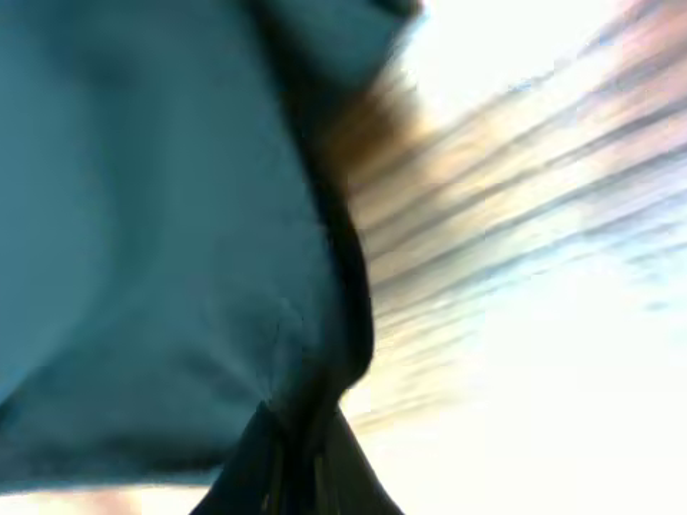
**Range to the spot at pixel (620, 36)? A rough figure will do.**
It's 9 cm away.

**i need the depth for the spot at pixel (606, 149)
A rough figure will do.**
Its depth is about 10 cm.

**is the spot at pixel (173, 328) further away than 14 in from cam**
No.

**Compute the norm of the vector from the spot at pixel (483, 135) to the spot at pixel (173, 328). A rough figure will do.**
Just about 13 cm.

